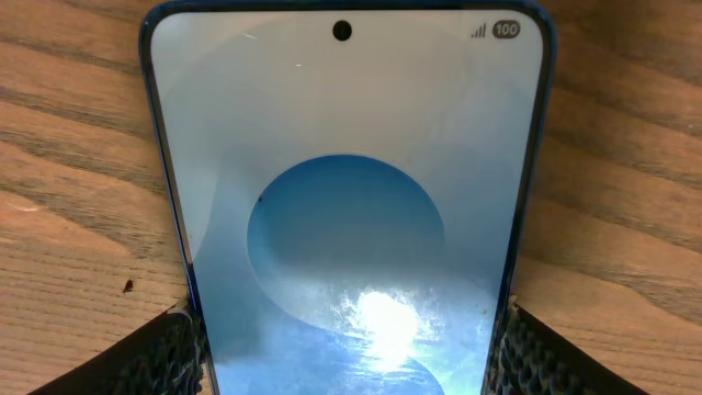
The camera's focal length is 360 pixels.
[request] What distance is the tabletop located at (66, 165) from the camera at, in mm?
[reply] 81 millimetres.
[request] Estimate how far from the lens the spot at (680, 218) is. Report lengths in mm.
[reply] 84 millimetres.
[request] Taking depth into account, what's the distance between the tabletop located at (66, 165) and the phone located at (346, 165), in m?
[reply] 0.065 metres.
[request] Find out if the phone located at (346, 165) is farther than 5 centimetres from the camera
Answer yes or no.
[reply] Yes.
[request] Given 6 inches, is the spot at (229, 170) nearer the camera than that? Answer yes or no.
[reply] Yes.
